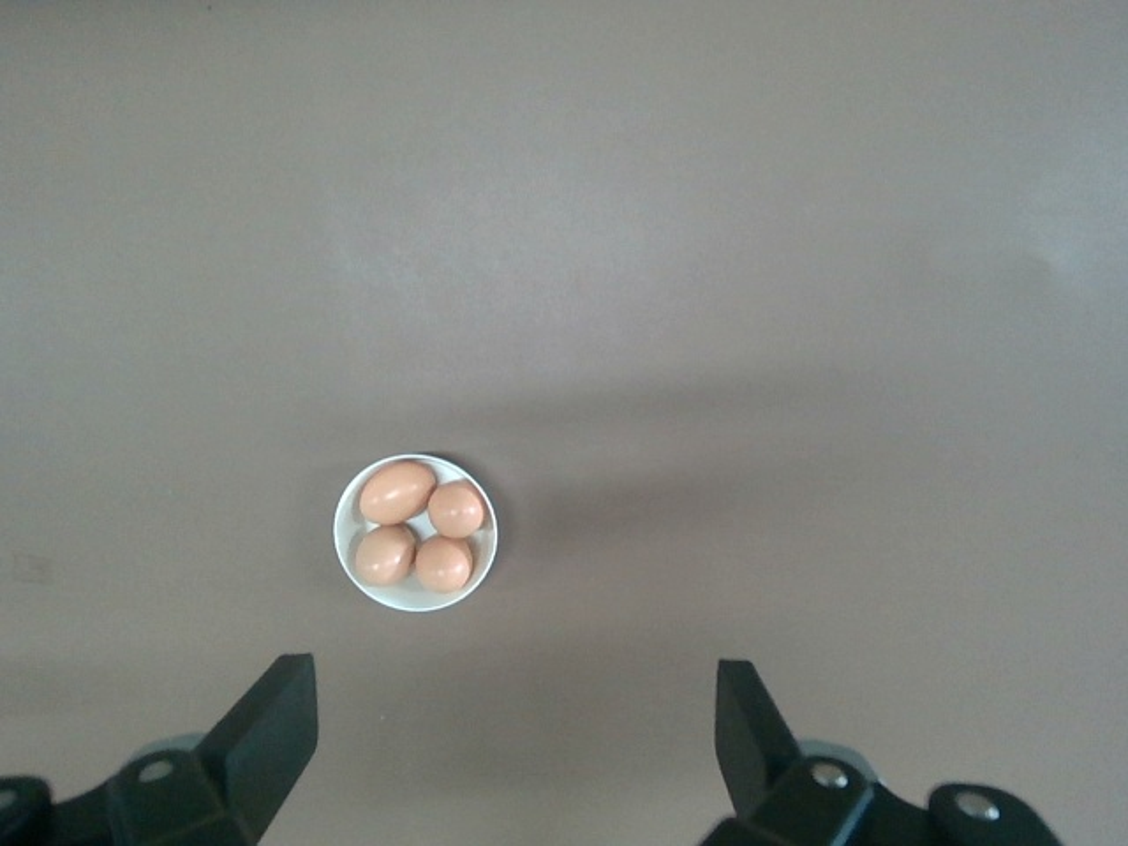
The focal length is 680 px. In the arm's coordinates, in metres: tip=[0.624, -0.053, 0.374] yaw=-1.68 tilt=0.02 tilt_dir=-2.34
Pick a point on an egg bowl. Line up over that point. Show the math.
Egg bowl: at (406, 594)
Where the gripper would land: (542, 440)
Error right in the picture ≈ -0.104 m
Error up in the picture ≈ -0.111 m
Picture right, in the arm's axes = (cos(yaw), sin(yaw)) = (cos(-1.68), sin(-1.68)) = (-0.109, -0.994)
Picture up, in the arm's axes = (-sin(yaw), cos(yaw)) = (0.994, -0.109)
Move = error right * picture right + error up * picture up = -0.104 * (-0.109, -0.994) + (-0.111) * (0.994, -0.109) = (-0.099, 0.115) m
Goal = tip + move = (0.624, -0.053) + (-0.099, 0.115) = (0.525, 0.062) m
Length of the move = sqrt((-0.099)^2 + 0.115^2) = 0.152 m
Lined up before moving (within 0.02 m)? 0.152 >= 0.02, so no
